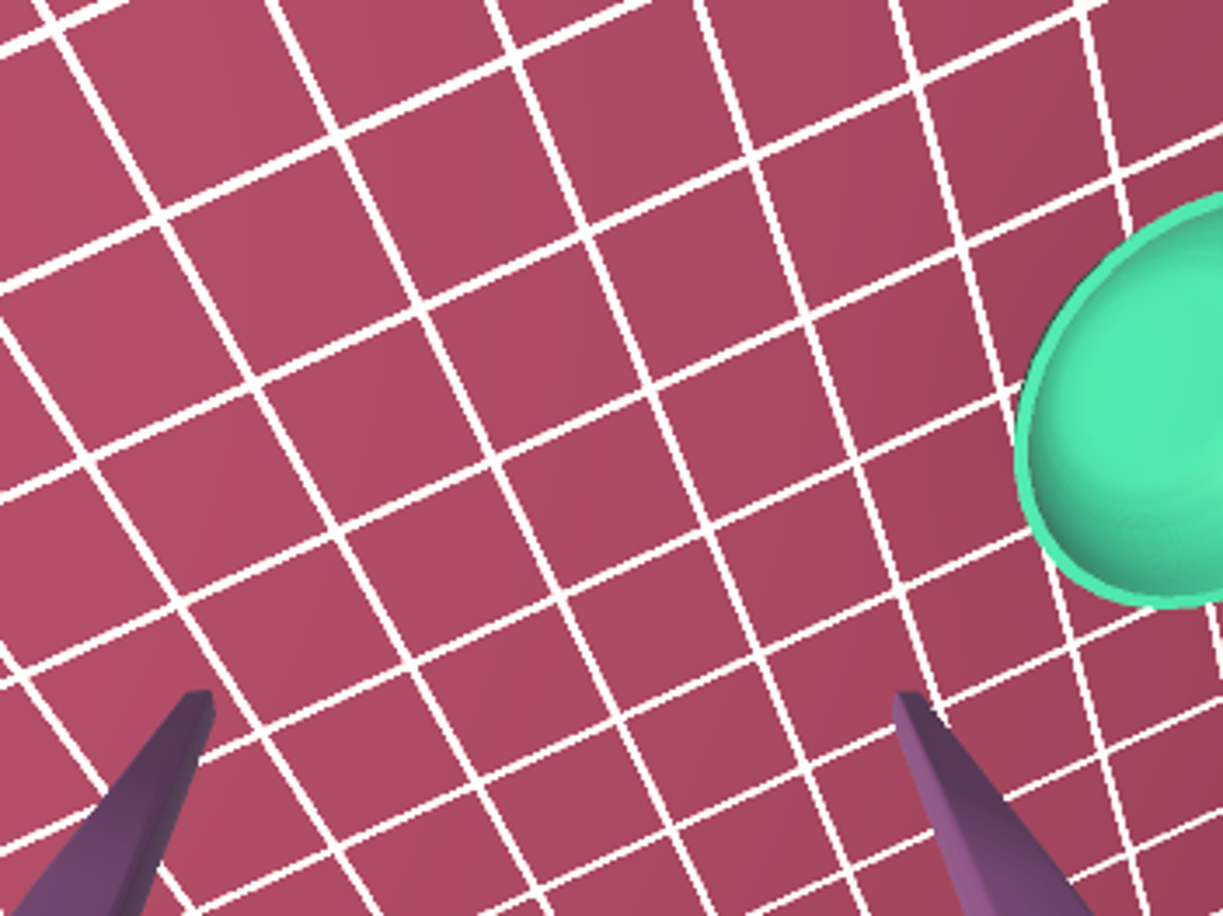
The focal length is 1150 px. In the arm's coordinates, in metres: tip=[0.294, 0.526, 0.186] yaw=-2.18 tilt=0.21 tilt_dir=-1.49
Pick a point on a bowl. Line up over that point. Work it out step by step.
Bowl: at (1217, 395)
Going straight down, the gripper lands at: (476, 432)
Error right in the image ~ 0.162 m
Error up in the image ~ 0.001 m
Image right, in the arm's axes = (cos(yaw), sin(yaw)) = (cos(-2.18), sin(-2.18)) = (-0.572, -0.820)
Image up, in the arm's axes = (-sin(yaw), cos(yaw)) = (0.820, -0.572)
Move = error right * image right + error up * image up = 0.162 * (-0.572, -0.820) + 0.001 * (0.820, -0.572) = (-0.092, -0.133) m
Target = tip + move = (0.294, 0.526) + (-0.092, -0.133) = (0.202, 0.393) m
Length of the move = sqrt((-0.092)**2 + (-0.133)**2) = 0.162 m
Lined up before moving (within 0.02 m)? 0.162 >= 0.02, so no
